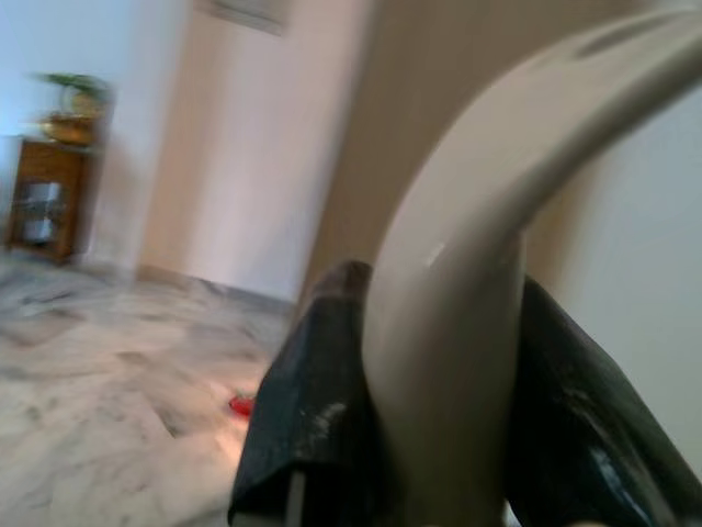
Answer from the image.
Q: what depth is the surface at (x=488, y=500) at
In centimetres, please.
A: 6.2
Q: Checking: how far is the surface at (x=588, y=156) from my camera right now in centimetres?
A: 6.0
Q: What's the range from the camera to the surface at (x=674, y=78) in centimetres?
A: 5.8
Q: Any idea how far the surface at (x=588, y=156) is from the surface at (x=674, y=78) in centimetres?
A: 1.4
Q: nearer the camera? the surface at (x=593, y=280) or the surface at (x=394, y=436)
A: surface at (x=394, y=436)
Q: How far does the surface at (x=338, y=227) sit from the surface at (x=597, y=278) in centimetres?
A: 43.4
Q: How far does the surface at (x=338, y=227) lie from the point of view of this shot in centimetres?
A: 77.4
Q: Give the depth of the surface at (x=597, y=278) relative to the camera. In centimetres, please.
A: 71.0
